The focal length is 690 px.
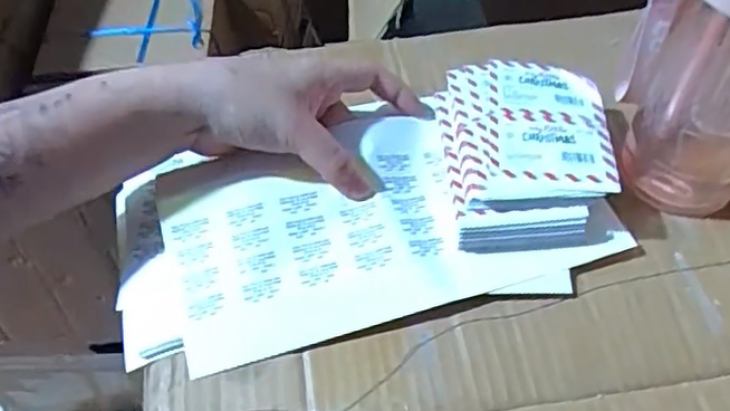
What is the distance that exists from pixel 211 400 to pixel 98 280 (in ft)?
1.36

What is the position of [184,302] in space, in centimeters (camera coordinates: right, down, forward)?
(-10.3, 5.5, 39.4)

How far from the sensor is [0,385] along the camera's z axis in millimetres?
1047

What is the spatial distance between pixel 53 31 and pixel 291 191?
55.1 cm

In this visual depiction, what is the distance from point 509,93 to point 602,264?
0.391 ft

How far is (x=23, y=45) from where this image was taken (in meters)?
0.88

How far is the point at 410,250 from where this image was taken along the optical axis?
0.41 m

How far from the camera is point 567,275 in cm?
39.7

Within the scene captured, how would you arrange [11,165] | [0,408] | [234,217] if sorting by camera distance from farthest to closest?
[0,408]
[234,217]
[11,165]

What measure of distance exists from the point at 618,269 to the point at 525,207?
0.07 meters

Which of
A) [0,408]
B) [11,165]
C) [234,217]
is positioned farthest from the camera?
[0,408]

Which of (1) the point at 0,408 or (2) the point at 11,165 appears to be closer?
(2) the point at 11,165

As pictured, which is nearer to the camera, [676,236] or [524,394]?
[524,394]

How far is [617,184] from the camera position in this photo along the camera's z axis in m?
0.39

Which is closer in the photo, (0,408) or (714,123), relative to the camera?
(714,123)

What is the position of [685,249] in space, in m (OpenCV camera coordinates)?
(0.190, 0.026, 0.409)

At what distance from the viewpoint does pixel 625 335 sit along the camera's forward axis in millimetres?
385

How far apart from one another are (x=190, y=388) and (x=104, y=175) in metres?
0.13

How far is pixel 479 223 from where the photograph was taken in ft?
1.29

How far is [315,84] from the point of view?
1.390ft

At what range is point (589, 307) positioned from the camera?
0.39 m

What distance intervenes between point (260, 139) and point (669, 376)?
262 millimetres

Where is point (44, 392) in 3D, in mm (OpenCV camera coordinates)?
(-496, 289, 1068)
